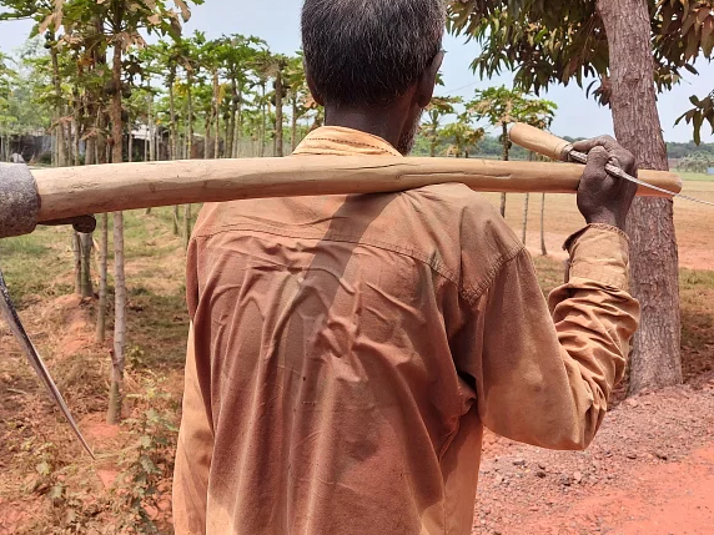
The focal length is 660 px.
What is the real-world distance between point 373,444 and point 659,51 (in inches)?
276

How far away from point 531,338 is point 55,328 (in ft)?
30.8

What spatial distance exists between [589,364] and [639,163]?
170 inches

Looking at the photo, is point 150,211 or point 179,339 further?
point 150,211

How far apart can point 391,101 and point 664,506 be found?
12.4ft

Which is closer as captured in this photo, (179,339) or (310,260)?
(310,260)

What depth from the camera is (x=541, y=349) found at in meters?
1.08

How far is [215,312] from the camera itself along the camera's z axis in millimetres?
1187

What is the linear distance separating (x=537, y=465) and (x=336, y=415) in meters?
3.80

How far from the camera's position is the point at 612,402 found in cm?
635

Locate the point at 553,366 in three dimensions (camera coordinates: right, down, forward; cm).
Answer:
(32, 16, 109)

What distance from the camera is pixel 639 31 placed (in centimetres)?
517

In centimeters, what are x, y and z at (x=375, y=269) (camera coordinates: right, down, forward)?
(3, 0, 105)

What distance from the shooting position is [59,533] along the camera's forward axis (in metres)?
4.52

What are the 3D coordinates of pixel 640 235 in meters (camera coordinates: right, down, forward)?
(2.28, -0.26, 5.30)

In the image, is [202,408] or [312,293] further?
[202,408]

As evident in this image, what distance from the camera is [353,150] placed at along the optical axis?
3.88ft

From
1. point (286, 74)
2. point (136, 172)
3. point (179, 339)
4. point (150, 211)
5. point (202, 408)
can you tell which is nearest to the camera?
point (136, 172)

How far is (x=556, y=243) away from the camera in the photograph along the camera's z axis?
64.3 feet

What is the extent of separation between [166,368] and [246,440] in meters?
7.10

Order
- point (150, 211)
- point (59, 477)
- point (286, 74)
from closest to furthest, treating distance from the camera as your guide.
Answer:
point (59, 477) → point (286, 74) → point (150, 211)

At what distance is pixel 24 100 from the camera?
3813cm

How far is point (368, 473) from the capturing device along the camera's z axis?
1111mm
